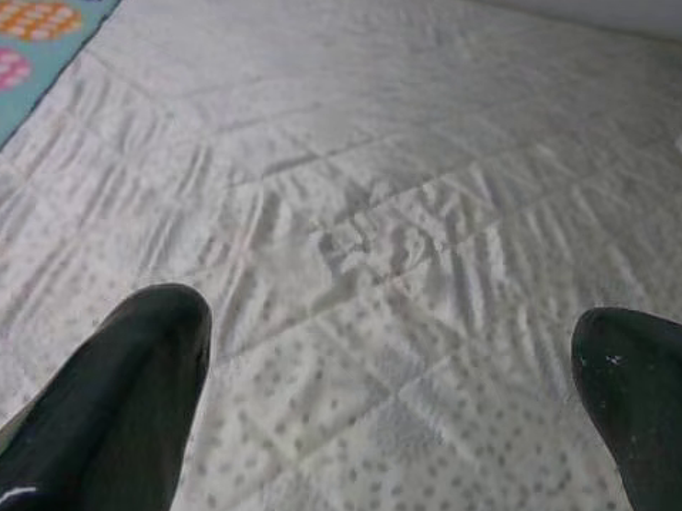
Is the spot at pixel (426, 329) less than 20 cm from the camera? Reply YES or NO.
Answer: NO
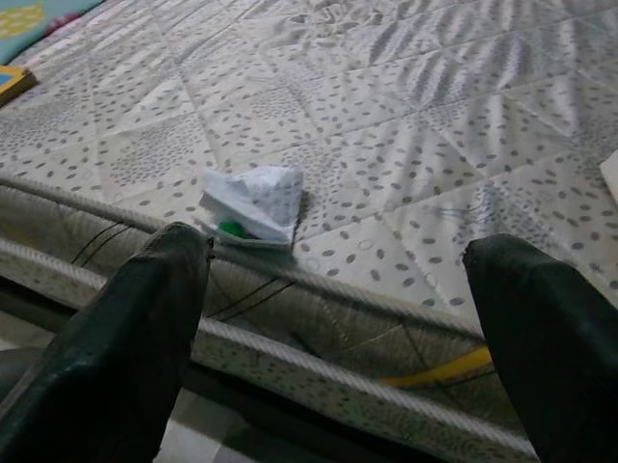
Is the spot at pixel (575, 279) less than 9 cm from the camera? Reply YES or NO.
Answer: YES
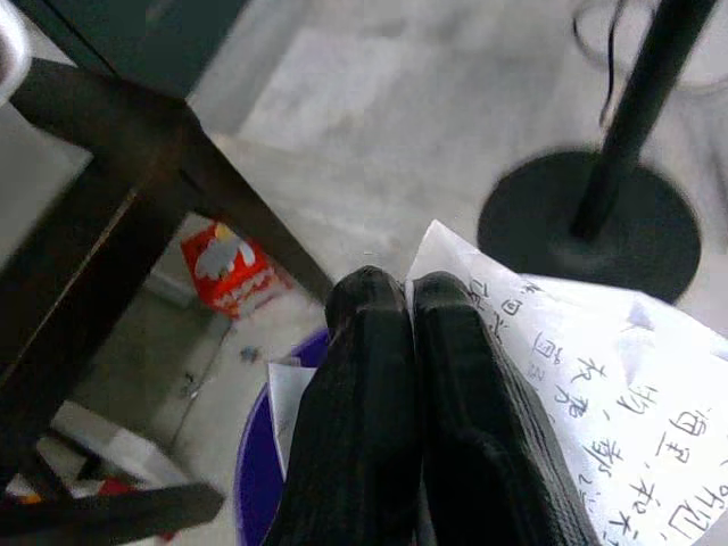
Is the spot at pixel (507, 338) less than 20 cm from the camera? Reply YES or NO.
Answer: YES
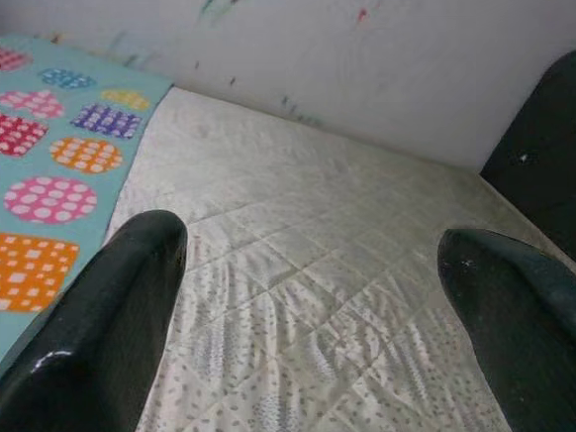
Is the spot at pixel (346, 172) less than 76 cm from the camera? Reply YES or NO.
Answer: NO
